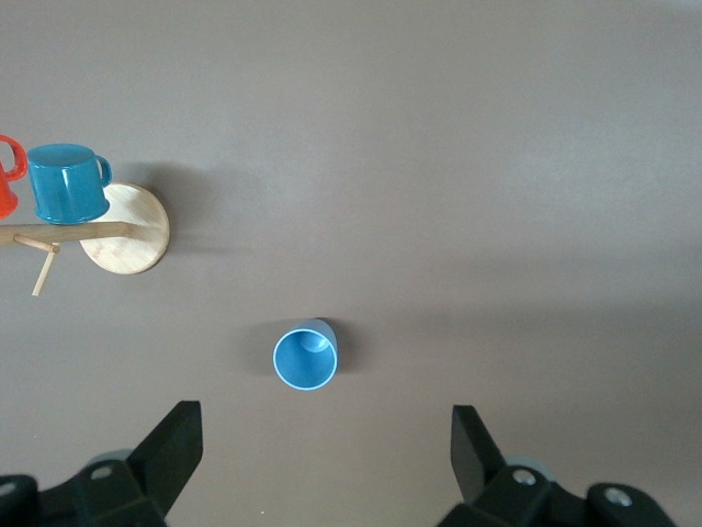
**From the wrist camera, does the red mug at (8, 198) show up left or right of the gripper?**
left

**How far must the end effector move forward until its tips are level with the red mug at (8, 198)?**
20.5cm

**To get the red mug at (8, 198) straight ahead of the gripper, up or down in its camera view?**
up

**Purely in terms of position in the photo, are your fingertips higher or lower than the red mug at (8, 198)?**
lower

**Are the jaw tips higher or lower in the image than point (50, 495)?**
higher

